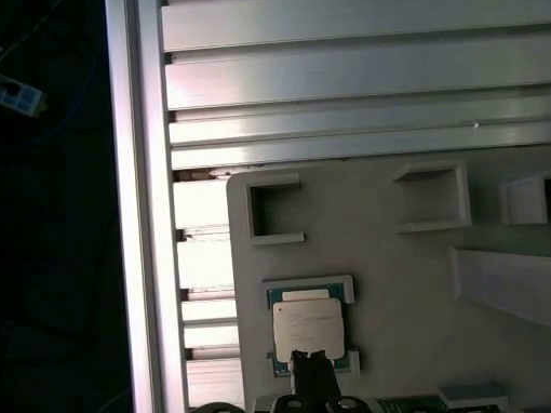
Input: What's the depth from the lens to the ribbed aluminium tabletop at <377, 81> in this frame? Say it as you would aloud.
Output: Two hundred eighty-six millimetres.
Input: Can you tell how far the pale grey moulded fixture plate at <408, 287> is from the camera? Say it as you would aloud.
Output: Two hundred seventy-one millimetres.
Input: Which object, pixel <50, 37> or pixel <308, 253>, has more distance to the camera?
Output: Pixel <50, 37>.
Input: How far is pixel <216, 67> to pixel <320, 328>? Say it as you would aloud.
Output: One hundred eighty-four millimetres.
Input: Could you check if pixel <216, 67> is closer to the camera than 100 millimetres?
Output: Nope.
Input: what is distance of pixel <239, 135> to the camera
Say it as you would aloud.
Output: Two hundred ninety millimetres.
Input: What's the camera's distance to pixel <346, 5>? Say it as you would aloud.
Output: Two hundred ninety millimetres.
